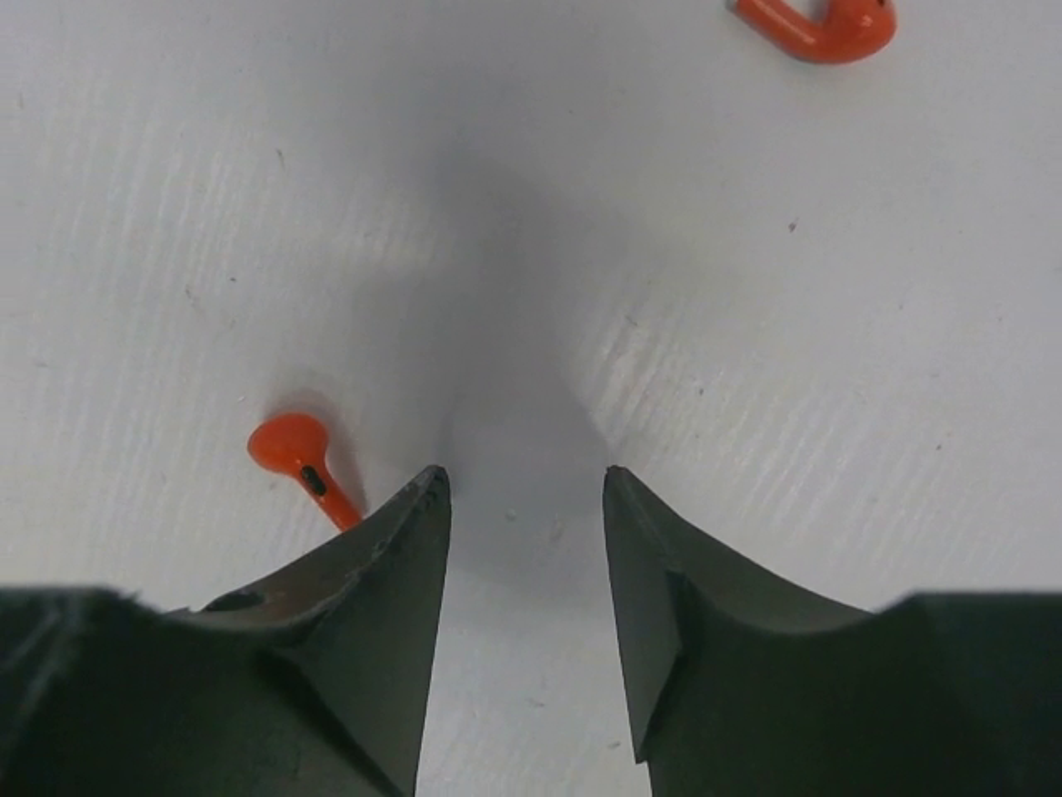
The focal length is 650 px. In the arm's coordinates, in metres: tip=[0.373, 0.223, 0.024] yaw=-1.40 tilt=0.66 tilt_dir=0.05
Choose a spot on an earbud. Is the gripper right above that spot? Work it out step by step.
Earbud: pixel (853, 29)
Going straight down, the gripper lands at: (525, 472)
Gap right in the image ≈ 0.065 m
Gap up in the image ≈ 0.095 m
Image right, in the arm's axes = (cos(yaw), sin(yaw)) = (cos(-1.40), sin(-1.40)) = (0.170, -0.985)
Image up, in the arm's axes = (-sin(yaw), cos(yaw)) = (0.985, 0.170)
Move = gap right × image right + gap up × image up = 0.065 × (0.170, -0.985) + 0.095 × (0.985, 0.170) = (0.105, -0.048) m
New position = tip + move = (0.373, 0.223) + (0.105, -0.048) = (0.478, 0.175) m
Distance to move = √(0.105² + (-0.048)²) = 0.115 m
Lined up (within 0.02 m)? 0.115 ≥ 0.02, so no
